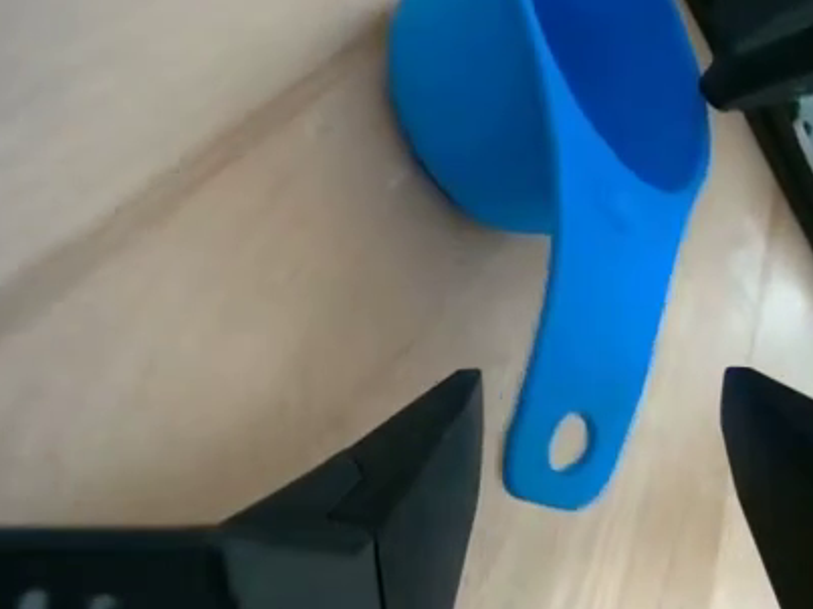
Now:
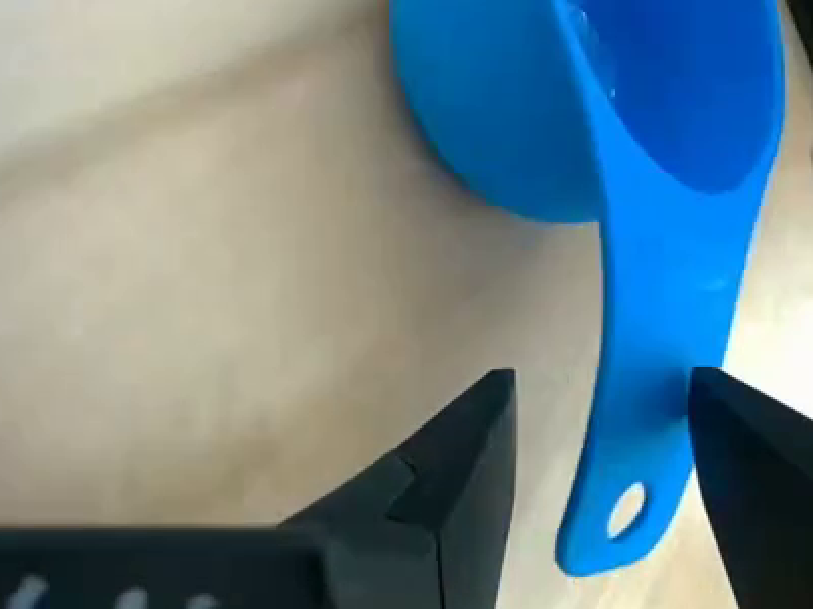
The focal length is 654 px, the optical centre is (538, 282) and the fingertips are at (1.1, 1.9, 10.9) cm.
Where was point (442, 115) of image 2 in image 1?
[432, 133]
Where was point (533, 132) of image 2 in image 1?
[510, 138]
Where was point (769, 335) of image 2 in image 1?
[701, 290]
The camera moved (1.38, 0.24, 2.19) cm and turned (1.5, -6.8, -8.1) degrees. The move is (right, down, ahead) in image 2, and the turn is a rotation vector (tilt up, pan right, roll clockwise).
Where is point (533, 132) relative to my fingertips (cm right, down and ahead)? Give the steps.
In image 1: (510, 138)
Lens distortion: small
Corrected for the turn = (510, 138) rotated by (-1.5, 6.8, 8.1) degrees = (607, 158)
Parallax in x = 607 − 533 = 74 px
Pixels from centre = 607 − 538 = 69 px
Depth = (focal length × move right − pixels from centre × move ahead) ÷ parallax = (654 × 1.38 − 69 × 2.19) ÷ 74 = (902.52 − 151.11) ÷ 74 = 751.41 ÷ 74 = 10.2 cm
Right of the camera = (x − centre x) × depth ÷ focal length = (533 − 538) × 10.2 ÷ 654 = -0.1 cm
Down from the camera = (y − centre y) × depth ÷ focal length = (132 − 282) × 10.2 ÷ 654 = -2.3 cm
From the fingertips = (right, down, depth) − fingertips = (-0.1, -2.3, 10.2) − (1.1, 1.9, 10.9) = (-1.2, -4.2, -0.7) cm
Between the fingers? no
